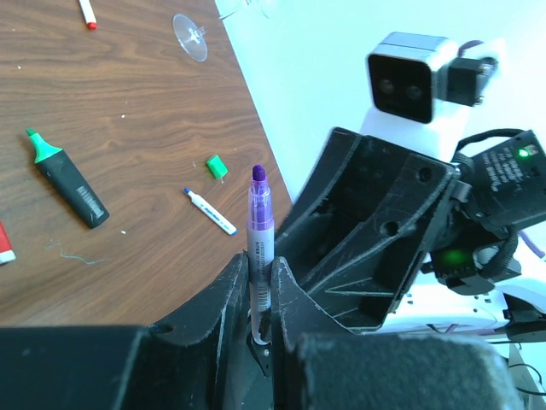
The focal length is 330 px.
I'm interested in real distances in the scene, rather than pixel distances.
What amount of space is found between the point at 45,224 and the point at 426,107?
0.306m

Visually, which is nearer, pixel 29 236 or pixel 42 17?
pixel 29 236

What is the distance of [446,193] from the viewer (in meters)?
0.175

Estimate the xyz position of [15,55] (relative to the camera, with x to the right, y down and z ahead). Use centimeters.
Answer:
(-23.7, -13.8, 29.8)

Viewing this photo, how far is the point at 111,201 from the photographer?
34.4cm

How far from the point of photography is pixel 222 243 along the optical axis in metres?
0.491

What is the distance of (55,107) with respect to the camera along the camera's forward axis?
31.7 centimetres

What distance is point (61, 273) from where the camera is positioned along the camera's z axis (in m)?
0.282

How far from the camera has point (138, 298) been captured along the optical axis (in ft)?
1.124

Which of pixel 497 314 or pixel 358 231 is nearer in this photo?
pixel 358 231

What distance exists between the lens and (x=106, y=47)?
392 mm

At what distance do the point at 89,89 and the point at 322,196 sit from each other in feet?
1.003

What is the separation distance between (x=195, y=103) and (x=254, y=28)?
12.62 inches

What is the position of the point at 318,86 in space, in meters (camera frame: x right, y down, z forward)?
(0.086, -0.260, 0.714)

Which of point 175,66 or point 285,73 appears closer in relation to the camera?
point 175,66

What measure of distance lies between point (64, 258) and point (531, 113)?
0.733 meters

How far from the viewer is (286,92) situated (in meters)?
0.745

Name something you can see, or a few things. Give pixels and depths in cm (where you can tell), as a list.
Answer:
- white-and-blue pen (210,212): 47.4 cm
- thin purple pen (260,225): 12.6 cm
- red-tipped pen (87,12)
- green cap (217,166): 51.0 cm
